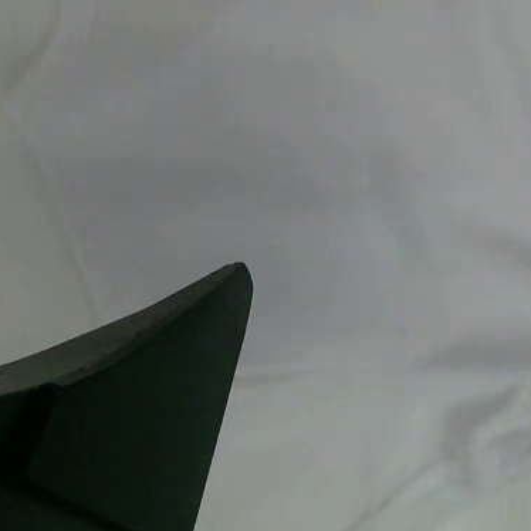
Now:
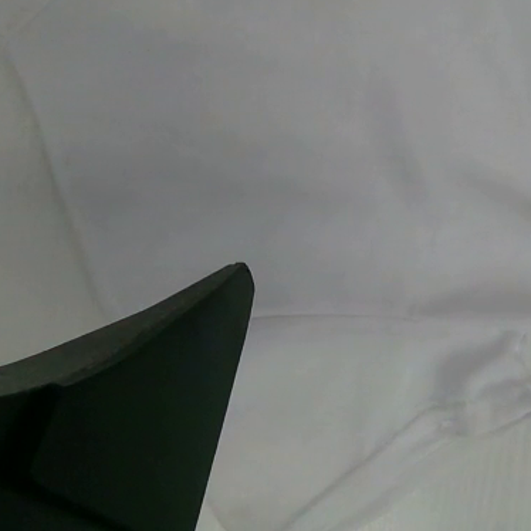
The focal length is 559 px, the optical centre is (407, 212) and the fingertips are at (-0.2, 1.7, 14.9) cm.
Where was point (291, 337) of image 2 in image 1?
[297, 392]
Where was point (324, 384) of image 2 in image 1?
[331, 436]
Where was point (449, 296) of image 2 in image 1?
[454, 348]
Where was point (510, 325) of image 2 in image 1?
[518, 376]
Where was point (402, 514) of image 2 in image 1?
out of view
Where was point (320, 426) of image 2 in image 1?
[328, 478]
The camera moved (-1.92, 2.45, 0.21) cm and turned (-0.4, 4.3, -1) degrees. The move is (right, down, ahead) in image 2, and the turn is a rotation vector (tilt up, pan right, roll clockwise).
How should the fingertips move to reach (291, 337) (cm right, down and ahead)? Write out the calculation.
Same point in image 1: (297, 392)
Lens distortion: small
With the camera's turn undone = (297, 392) rotated by (0.4, -4.3, 1) degrees = (250, 389)
Shift in y = 389 - 337 = 52 px
Pixels from centre = 389 - 212 = 177 px
Depth = (focal length × move down - pixels from centre × move ahead) / shift = (559 × 2.45 - 177 × 0.21) / 52 = (1369.55 - 37.17) / 52 = 1332.38 / 52 = 25.6 cm
Right of the camera = (x - centre x) × depth / focal length = (291 - 407) × 25.6 / 559 = -5.3 cm
Down from the camera = (y - centre y) × depth / focal length = (337 - 212) × 25.6 / 559 = 5.7 cm
From the fingertips = (right, down, depth) - fingertips = (-5.3, 5.7, 25.6) - (-0.2, 1.7, 14.9) = (-5.1, 4.0, 10.7) cm
If I closed now, would that point be between the fingertips? no
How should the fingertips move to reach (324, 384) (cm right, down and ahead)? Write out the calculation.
Same point in image 1: (331, 436)
Lens distortion: small
With the camera's turn undone = (331, 436) rotated by (0.4, -4.3, 1) degrees = (284, 433)
Shift in y = 433 - 384 = 49 px
Pixels from centre = 433 - 212 = 221 px
Depth = (focal length × move down - pixels from centre × move ahead) / shift = (559 × 2.45 - 221 × 0.21) / 49 = (1369.55 - 46.41) / 49 = 1323.14 / 49 = 27.0 cm
Right of the camera = (x - centre x) × depth / focal length = (324 - 407) × 27.0 / 559 = -4.0 cm
Down from the camera = (y - centre y) × depth / focal length = (384 - 212) × 27.0 / 559 = 8.3 cm
From the fingertips = (right, down, depth) - fingertips = (-4.0, 8.3, 27.0) - (-0.2, 1.7, 14.9) = (-3.8, 6.6, 12.1) cm
If I closed now, would that point be between the fingertips? no
